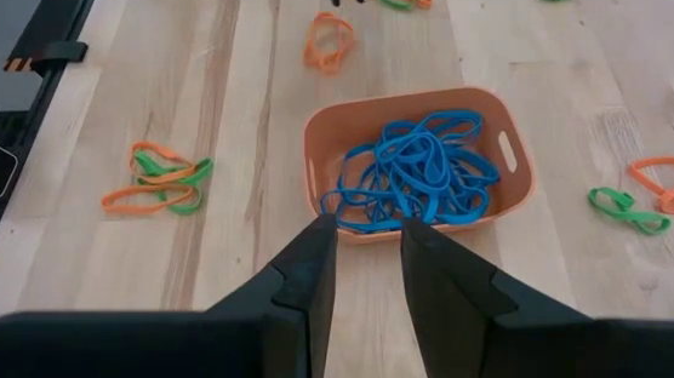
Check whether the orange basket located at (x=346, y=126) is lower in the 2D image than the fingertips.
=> No.
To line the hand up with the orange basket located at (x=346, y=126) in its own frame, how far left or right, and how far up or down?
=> 0.1 in left / 1.2 in down.
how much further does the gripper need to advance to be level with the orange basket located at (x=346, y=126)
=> Around 8.5 in.
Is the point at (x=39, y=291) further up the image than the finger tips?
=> No.
